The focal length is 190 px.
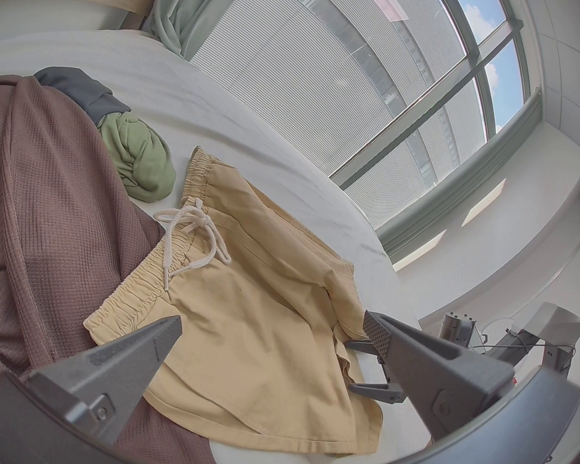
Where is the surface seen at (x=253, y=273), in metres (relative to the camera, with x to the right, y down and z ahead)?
(-0.045, 0.052, 0.238)

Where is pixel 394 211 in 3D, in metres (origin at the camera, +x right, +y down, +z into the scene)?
(0.997, -0.180, 1.733)

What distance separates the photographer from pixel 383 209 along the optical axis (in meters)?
1.70

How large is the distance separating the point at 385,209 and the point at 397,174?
35.0 centimetres

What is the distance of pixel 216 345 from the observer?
0.16 m

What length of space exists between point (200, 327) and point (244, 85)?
120.9cm

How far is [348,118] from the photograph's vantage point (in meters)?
1.19

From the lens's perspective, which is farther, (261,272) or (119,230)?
(261,272)

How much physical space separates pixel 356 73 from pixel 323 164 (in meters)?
0.68

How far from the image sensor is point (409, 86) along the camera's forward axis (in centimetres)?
104.8

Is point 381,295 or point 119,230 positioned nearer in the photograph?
point 119,230

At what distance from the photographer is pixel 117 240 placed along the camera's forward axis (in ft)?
0.41

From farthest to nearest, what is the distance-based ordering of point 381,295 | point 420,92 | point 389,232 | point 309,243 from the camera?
point 389,232
point 420,92
point 381,295
point 309,243

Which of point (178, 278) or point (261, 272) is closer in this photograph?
point (178, 278)

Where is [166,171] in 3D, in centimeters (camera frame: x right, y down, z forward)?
(-14.7, -7.1, 19.7)

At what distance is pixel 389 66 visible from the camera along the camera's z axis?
0.94m

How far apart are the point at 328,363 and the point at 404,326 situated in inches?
8.67

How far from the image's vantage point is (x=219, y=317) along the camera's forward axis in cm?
18.0

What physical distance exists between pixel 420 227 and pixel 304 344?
1.99 meters

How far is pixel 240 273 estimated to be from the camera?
0.731ft

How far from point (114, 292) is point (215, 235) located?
121 mm

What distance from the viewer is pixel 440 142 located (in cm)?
127.2

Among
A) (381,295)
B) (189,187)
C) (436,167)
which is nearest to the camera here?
(189,187)
